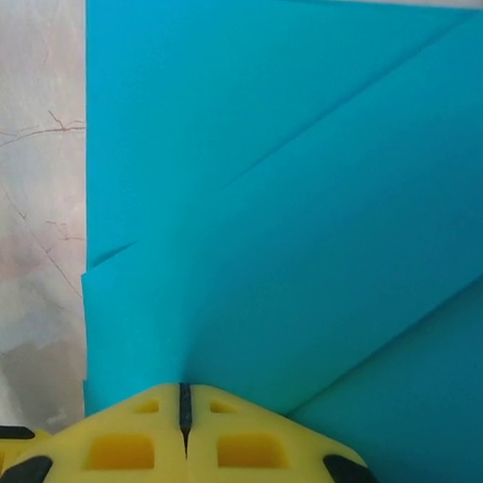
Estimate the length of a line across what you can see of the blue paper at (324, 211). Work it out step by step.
True span ≈ 3.0 cm
Opposite edges: (282, 148), (403, 330)
Span in pixels = sqrt((403 - 282)^2 + (330 - 148)^2) = 219 px
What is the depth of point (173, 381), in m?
0.10
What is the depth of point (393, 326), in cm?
5.7
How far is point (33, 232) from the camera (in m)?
0.13
